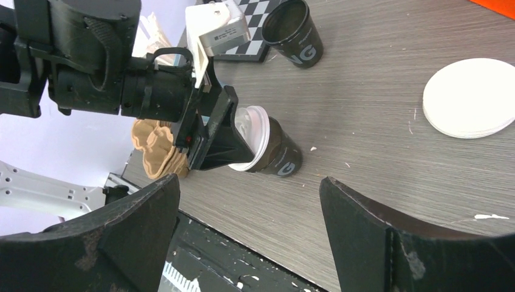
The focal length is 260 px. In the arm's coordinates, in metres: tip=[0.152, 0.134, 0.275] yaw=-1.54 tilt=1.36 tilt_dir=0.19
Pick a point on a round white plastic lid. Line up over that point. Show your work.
Round white plastic lid: at (469, 90)
Where the gripper would land: (371, 232)
Error right in the image ≈ 0.143 m
Error up in the image ≈ 0.138 m
Image right, in the arm's axes = (cos(yaw), sin(yaw)) = (cos(-1.54), sin(-1.54)) = (0.031, -1.000)
Image up, in the arm's axes = (-sin(yaw), cos(yaw)) = (1.000, 0.031)
Move = error right × image right + error up × image up = 0.143 × (0.031, -1.000) + 0.138 × (1.000, 0.031) = (0.142, -0.139) m
New position = tip + move = (0.152, 0.134) + (0.142, -0.139) = (0.294, -0.005) m
Length of the move = √(0.142² + (-0.139)²) = 0.199 m
Already lined up (within 0.02 m)? 0.199 ≥ 0.02, so no
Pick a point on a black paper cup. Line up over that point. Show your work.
Black paper cup: at (292, 16)
Where the gripper would land: (371, 232)
Error right in the image ≈ -0.047 m
Error up in the image ≈ 0.363 m
Image right, in the arm's axes = (cos(yaw), sin(yaw)) = (cos(-1.54), sin(-1.54)) = (0.031, -1.000)
Image up, in the arm's axes = (-sin(yaw), cos(yaw)) = (1.000, 0.031)
Move = error right × image right + error up × image up = -0.047 × (0.031, -1.000) + 0.363 × (1.000, 0.031) = (0.362, 0.058) m
New position = tip + move = (0.152, 0.134) + (0.362, 0.058) = (0.514, 0.192) m
Length of the move = √(0.362² + 0.058²) = 0.367 m
Already lined up (within 0.02 m)? 0.367 ≥ 0.02, so no
